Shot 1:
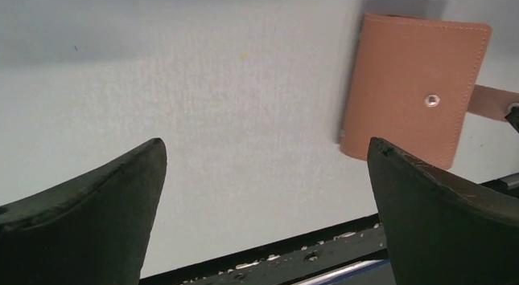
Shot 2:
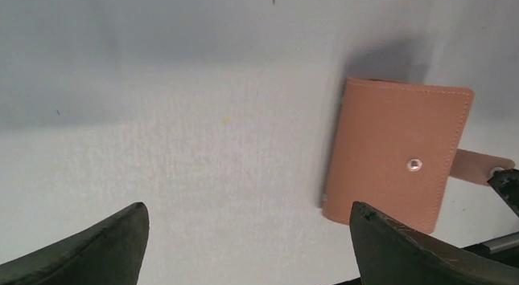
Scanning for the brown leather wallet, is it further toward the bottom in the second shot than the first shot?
Yes.
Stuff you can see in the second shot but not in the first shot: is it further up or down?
Up.
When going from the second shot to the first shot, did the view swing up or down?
Down.
